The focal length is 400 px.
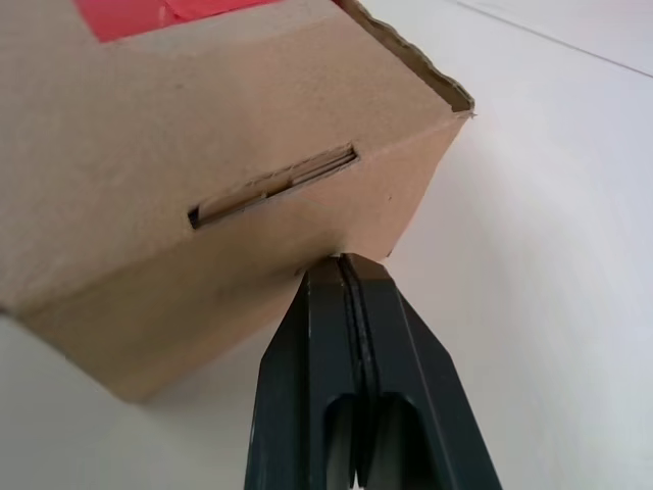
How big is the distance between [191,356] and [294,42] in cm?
7.5

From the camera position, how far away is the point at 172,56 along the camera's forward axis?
77mm

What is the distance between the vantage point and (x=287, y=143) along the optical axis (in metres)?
0.069

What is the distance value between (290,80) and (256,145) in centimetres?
2.0

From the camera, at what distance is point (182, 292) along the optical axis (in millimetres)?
69

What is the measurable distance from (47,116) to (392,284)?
2.60 inches

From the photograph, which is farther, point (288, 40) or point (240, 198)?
point (288, 40)

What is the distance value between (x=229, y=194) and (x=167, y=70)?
1.25 inches

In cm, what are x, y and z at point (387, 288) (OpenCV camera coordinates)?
(1.2, 0.8, 7.5)

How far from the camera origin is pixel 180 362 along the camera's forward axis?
0.309 feet

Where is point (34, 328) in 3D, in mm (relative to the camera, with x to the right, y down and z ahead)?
(-40, 12, 55)

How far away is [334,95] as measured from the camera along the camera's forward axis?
0.078 meters

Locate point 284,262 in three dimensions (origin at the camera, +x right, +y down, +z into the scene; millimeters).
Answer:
(-8, 4, 83)

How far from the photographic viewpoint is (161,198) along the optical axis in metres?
0.060

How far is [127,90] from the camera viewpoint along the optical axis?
7.1cm

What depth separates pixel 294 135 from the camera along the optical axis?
0.070 m

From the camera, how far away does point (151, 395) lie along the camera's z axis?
10.1 cm

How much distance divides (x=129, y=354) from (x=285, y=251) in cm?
3.6

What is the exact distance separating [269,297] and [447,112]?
5.5cm
